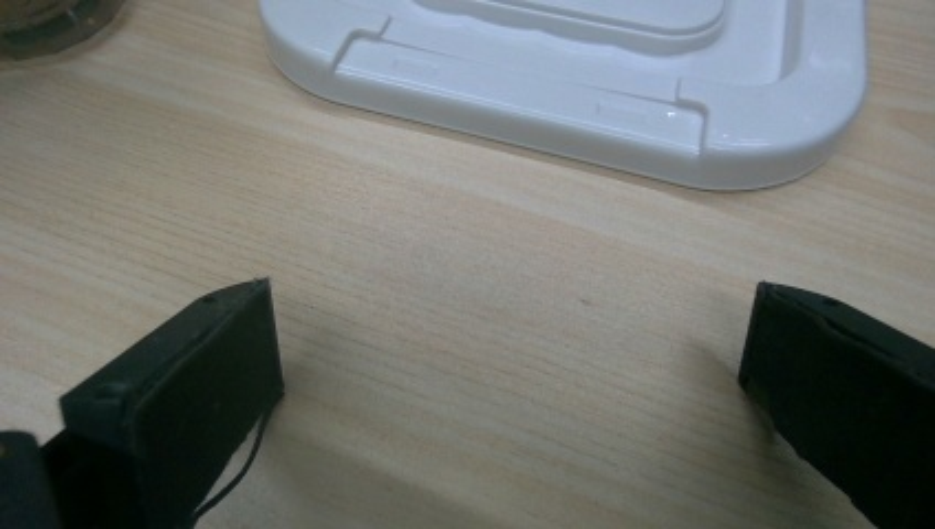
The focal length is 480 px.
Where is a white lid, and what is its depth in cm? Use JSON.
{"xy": [574, 82], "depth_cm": 12.2}
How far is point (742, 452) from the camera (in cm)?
9.0
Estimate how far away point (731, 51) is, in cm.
13.2
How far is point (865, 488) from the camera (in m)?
0.063
